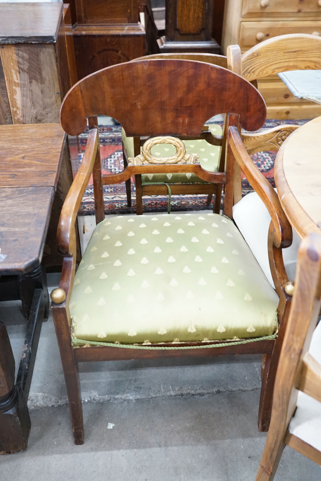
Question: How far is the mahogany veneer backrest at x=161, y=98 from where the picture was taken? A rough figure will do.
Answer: approximately 1.5 metres

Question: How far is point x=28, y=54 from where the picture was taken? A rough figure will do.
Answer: approximately 1.7 metres

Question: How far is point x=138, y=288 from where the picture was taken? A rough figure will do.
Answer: approximately 1.4 metres

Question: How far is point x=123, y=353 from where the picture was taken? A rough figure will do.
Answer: approximately 1.4 metres

